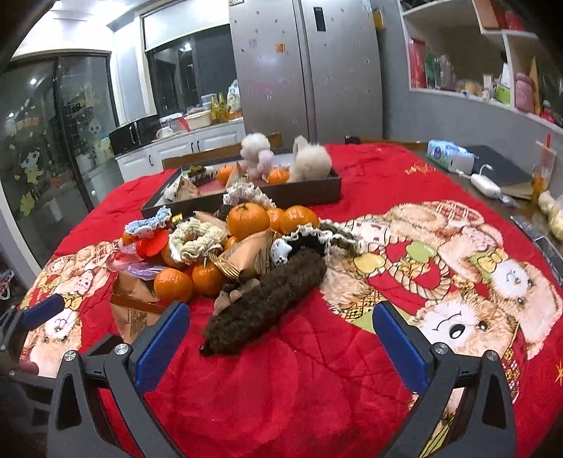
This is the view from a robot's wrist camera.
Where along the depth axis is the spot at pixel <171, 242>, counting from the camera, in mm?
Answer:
Somewhere near 210mm.
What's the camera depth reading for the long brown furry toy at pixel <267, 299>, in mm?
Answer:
About 148mm from the camera.
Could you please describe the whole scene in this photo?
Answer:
A table in a kitchen-like room holds a pile of orange round fruits, crumpled brown wrappers, knitted-looking items and a long brown furry object. Behind the pile is a dark tray with more items and two light-coloured plush toys. Black gripper parts with blue pads reach in from the lower edge, and a large grey cabinet or fridge stands in the background.
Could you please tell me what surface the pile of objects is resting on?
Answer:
The objects are on a table covered with a red cloth decorated with cartoon-like bear faces.
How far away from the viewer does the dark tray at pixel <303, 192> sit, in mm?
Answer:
Its depth is about 299mm.
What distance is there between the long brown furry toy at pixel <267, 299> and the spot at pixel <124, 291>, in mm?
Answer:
My estimate is 150mm.
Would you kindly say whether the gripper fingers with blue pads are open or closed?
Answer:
The gripper fingers appear to be open.
